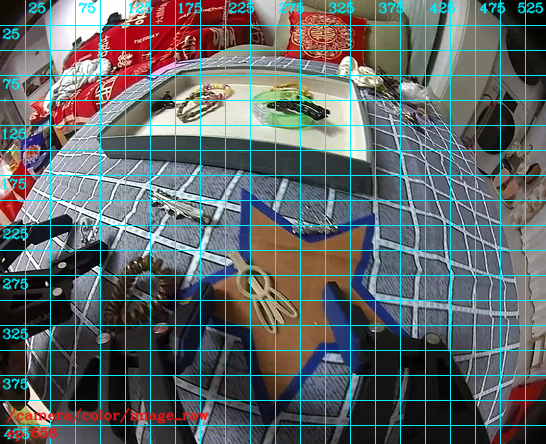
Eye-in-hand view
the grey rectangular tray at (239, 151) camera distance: 15.3cm.
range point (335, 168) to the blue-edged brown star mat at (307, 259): 7.0cm.
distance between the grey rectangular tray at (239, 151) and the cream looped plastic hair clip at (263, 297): 10.9cm.
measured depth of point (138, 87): 33.0cm.
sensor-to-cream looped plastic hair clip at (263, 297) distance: 11.9cm.
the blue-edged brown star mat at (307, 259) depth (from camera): 13.3cm.
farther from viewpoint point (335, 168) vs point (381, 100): Point (381, 100).
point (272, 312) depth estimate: 11.6cm.
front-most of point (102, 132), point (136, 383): Point (136, 383).
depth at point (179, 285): 12.4cm.
